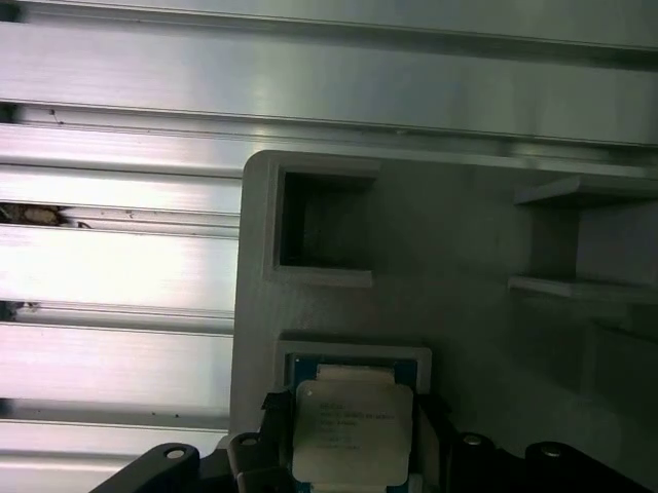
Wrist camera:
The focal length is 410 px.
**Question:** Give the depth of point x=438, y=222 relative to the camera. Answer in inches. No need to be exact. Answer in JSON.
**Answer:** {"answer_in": 6}

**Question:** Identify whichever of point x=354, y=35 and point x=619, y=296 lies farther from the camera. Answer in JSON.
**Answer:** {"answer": "point x=354, y=35"}

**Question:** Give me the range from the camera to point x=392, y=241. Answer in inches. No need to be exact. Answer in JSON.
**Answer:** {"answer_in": 6}

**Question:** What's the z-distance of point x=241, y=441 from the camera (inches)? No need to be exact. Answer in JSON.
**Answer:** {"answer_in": 4}

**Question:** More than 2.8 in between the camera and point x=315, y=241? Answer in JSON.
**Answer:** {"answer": true}

